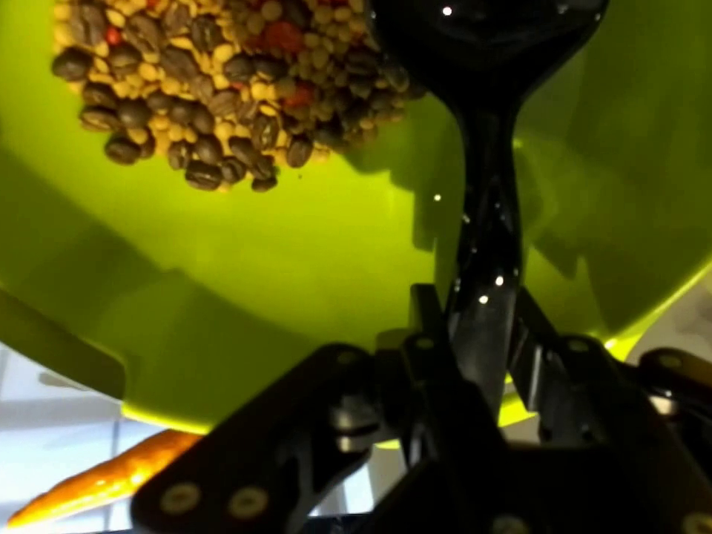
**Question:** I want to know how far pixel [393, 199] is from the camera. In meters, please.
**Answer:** The camera is 0.203 meters from pixel [393, 199].

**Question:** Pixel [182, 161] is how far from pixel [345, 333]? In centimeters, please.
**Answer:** Just about 8.3 centimeters.

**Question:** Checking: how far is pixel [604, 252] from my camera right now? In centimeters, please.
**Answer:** About 17.2 centimeters from the camera.

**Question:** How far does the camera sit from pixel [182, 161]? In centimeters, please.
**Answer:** Pixel [182, 161] sits about 18.9 centimeters away.

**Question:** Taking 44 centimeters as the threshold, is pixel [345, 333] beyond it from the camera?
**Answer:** no

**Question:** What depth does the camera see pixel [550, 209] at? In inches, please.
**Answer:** The depth is 7.2 inches.

